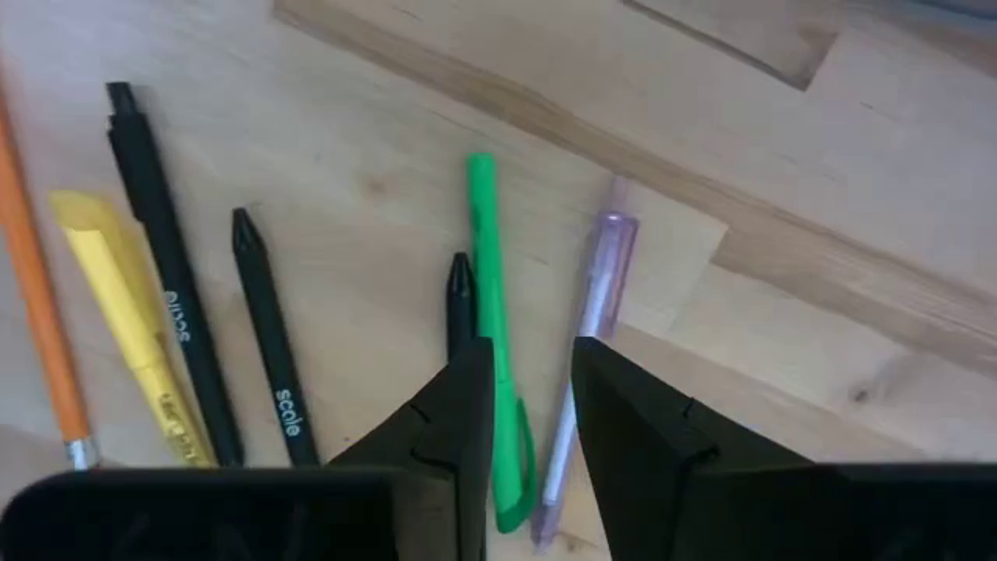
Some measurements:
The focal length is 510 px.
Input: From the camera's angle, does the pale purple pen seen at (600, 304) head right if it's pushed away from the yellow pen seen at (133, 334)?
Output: yes
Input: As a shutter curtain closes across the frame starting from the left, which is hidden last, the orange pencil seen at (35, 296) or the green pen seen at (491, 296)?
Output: the green pen
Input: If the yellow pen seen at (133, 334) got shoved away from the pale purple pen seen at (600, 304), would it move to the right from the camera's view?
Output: no
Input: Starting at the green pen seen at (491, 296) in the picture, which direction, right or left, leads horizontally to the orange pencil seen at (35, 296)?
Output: left
